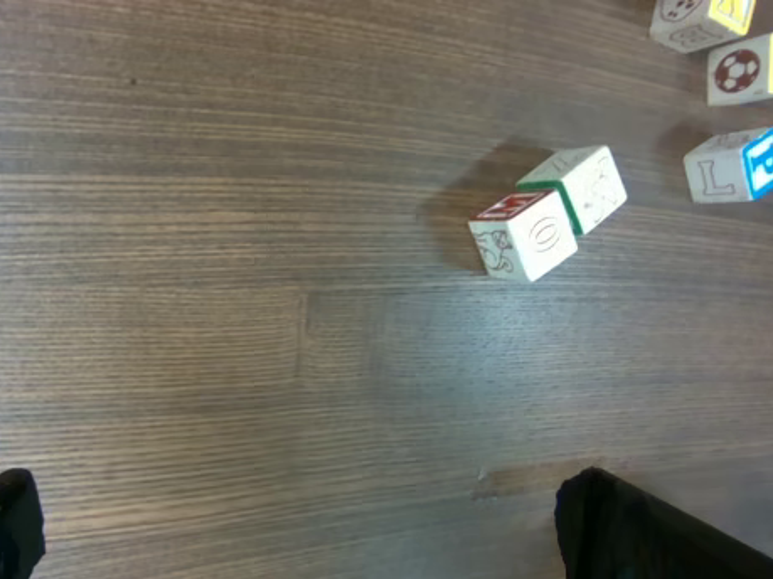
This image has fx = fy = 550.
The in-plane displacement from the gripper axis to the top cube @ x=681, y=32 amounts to 188 mm right and 75 mm up.
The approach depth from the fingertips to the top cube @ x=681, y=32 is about 235 mm.
